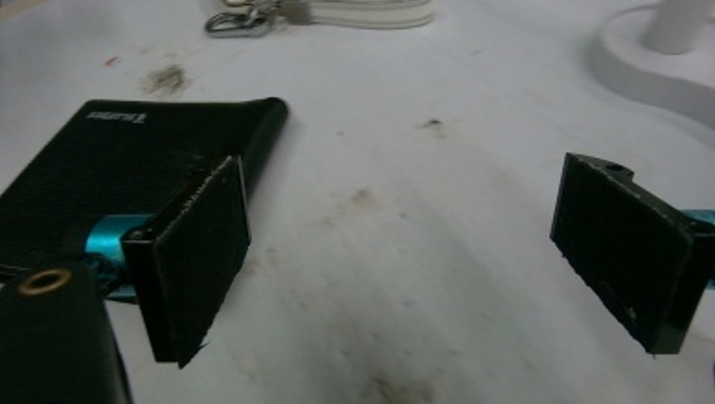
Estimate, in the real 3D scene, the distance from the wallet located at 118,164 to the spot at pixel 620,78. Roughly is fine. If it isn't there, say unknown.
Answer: distance from the wallet located at 118,164 to the spot at pixel 620,78 is roughly 23 centimetres
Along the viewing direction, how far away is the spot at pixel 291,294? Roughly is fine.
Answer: The distance between the lens and the spot at pixel 291,294 is 14 centimetres.
